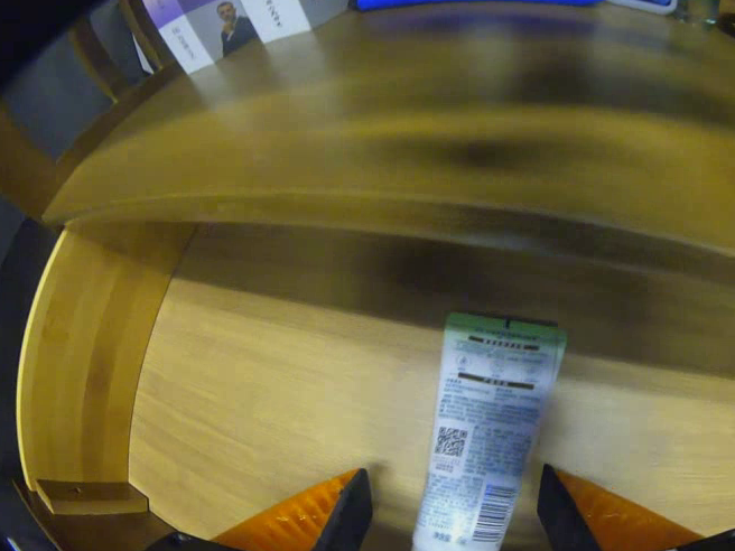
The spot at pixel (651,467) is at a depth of 10.5 centimeters.
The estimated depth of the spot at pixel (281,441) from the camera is 17.9 centimeters.
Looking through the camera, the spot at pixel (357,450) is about 16.2 centimeters away.
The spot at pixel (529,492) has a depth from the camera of 12.4 centimeters.
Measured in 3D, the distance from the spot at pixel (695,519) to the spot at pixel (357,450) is 17.9 centimeters.
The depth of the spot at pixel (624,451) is 11.4 centimeters.
